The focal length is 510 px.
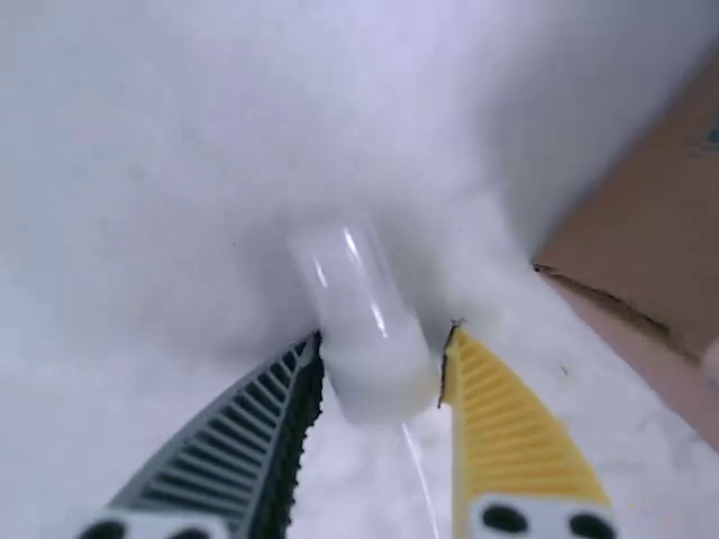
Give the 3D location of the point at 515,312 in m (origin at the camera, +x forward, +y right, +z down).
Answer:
(0.136, 0.042, 0.011)

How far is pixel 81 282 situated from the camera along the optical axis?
0.114 m

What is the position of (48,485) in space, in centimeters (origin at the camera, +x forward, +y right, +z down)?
(12.2, -7.5, 5.2)

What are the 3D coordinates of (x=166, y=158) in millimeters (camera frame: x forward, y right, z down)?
(113, -43, -25)

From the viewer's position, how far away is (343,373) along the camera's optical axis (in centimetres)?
11.9

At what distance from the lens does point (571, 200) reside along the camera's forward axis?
133mm

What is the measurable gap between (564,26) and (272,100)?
73 mm

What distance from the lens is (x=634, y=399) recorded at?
149mm

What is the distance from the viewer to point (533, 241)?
133 mm

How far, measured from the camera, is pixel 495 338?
0.137 m

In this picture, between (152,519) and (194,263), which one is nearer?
(152,519)

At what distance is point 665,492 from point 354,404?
0.362 ft

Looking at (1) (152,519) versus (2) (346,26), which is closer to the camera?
(1) (152,519)

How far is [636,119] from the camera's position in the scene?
0.131 meters

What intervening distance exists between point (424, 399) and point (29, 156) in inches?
4.11

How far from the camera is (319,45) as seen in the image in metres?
0.114

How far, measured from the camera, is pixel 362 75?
11.7cm

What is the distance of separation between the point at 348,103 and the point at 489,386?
71 millimetres

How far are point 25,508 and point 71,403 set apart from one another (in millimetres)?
30

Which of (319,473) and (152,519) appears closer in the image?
(152,519)
